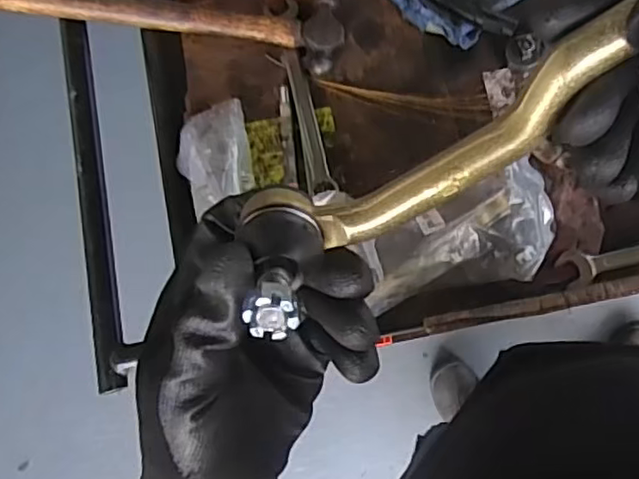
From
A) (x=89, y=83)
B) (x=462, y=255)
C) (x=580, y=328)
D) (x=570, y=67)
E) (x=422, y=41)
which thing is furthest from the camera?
(x=580, y=328)

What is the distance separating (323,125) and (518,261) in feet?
0.777

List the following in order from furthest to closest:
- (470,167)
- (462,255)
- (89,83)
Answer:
(89,83), (462,255), (470,167)

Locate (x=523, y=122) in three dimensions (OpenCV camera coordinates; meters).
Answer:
(0.078, -0.045, 0.227)

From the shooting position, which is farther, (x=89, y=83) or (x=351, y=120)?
(x=89, y=83)

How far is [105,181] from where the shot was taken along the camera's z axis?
66.6 cm

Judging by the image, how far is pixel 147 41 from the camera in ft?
2.084

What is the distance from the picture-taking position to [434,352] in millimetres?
1363

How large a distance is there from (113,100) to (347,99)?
26.2 cm

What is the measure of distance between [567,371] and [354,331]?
284 millimetres

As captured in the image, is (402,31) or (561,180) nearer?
(561,180)

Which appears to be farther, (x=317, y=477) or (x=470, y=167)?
(x=317, y=477)

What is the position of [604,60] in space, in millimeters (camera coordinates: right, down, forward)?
(103, -64, 211)

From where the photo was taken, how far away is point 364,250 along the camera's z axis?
0.517 meters

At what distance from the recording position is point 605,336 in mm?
1293

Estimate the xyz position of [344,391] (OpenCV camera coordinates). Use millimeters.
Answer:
(59, 334, 1365)

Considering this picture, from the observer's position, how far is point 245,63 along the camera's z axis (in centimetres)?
65.2

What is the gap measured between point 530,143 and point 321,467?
1246mm

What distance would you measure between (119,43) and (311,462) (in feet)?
3.168

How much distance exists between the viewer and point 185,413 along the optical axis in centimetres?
24.2

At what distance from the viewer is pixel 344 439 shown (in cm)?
135.7

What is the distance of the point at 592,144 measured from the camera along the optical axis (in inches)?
8.73

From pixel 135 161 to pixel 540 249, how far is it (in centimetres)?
43.8
